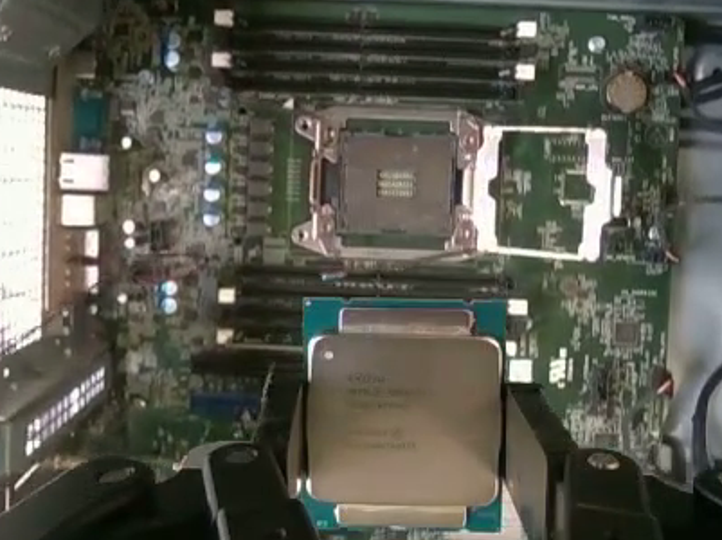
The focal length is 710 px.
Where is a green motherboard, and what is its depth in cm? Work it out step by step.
Pixel: (209, 90)
Edge pixels: (105, 236), (672, 227)
Span in pixels = √((672 - 105)² + (236 - 227)²) = 567 px
Actual span ≈ 29.0 cm
Depth = focal length × actual span / span in pixels = 710 × 29.0 / 567 = 36.3 cm
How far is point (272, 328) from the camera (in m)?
0.362
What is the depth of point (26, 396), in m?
0.286
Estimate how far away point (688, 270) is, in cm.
38.2
